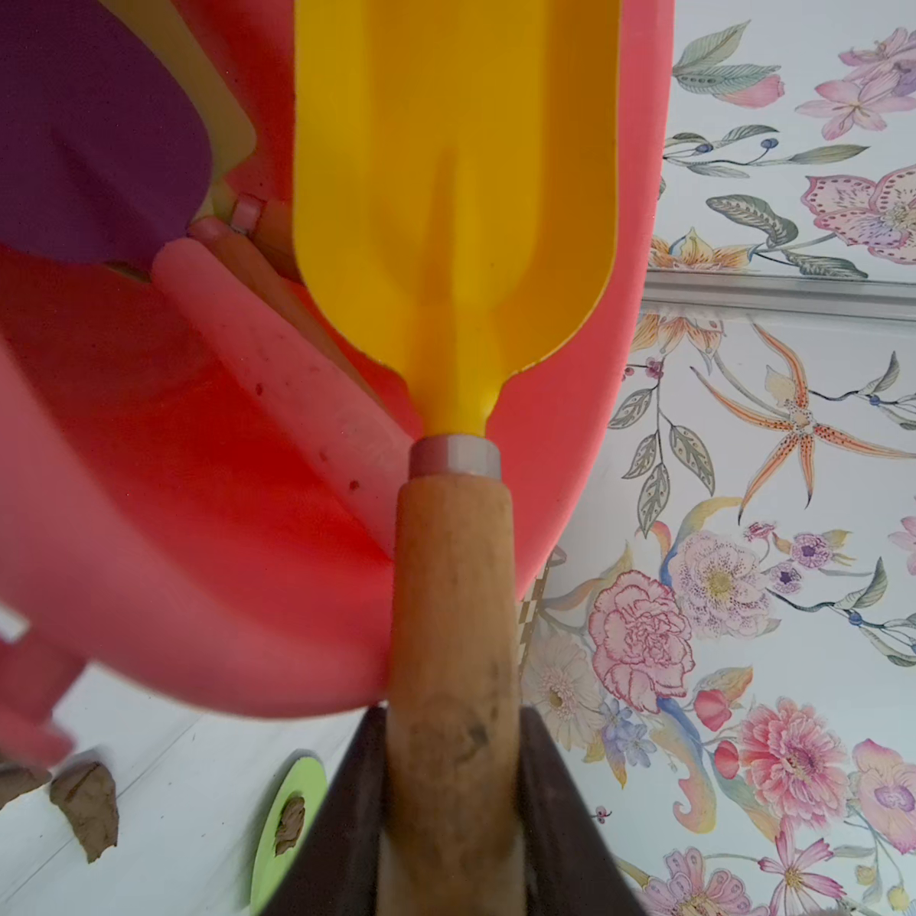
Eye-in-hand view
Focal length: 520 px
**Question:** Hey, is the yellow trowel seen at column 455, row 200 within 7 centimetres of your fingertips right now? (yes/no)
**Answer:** No.

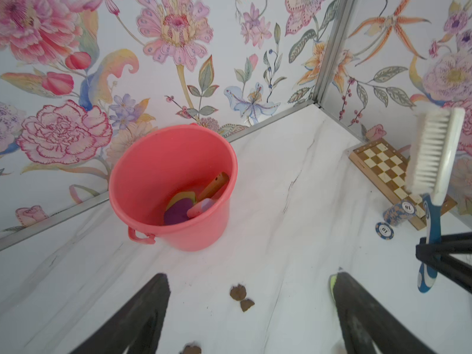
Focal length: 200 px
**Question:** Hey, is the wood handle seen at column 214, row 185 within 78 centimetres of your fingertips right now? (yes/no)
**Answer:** Yes.

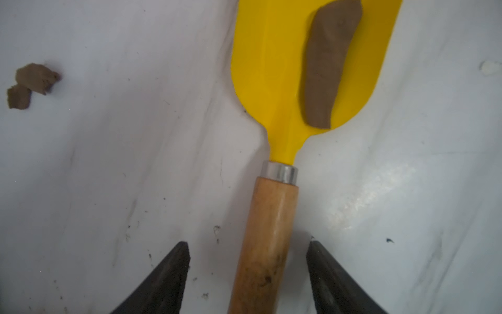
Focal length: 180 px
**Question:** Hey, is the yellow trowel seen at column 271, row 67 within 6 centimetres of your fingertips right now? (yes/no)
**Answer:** No.

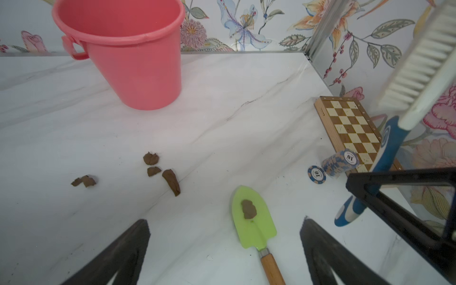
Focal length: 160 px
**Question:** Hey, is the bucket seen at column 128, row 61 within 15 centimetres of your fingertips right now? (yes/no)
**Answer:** No.

